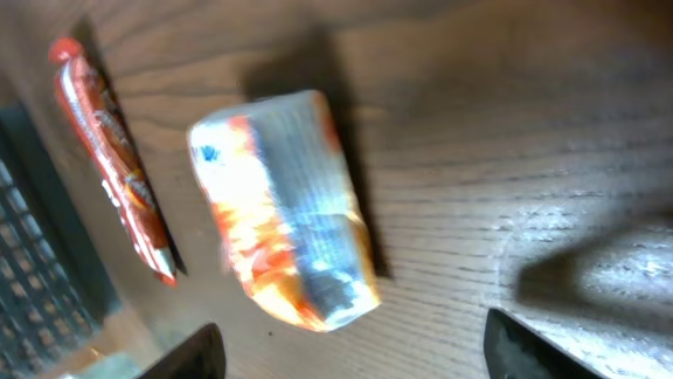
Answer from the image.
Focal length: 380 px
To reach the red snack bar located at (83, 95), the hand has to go left.
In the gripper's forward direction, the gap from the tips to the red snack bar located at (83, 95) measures 16 cm.
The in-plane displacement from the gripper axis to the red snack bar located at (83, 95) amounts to 16 cm left and 4 cm up.
